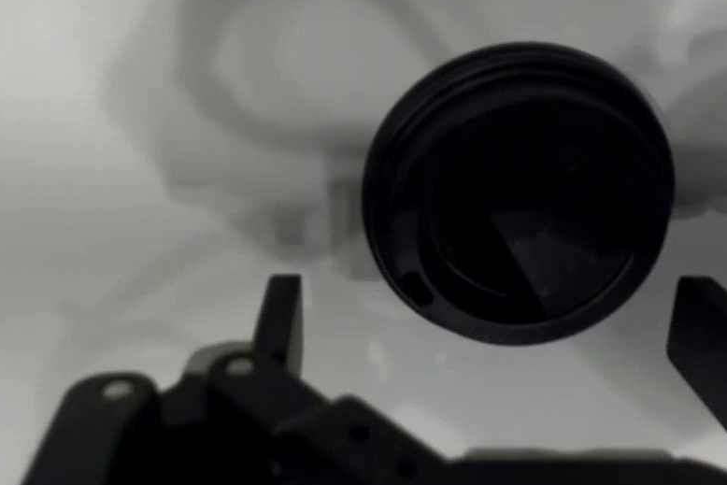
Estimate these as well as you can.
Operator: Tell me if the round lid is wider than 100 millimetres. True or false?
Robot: False
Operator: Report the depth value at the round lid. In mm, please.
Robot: That's 154 millimetres.
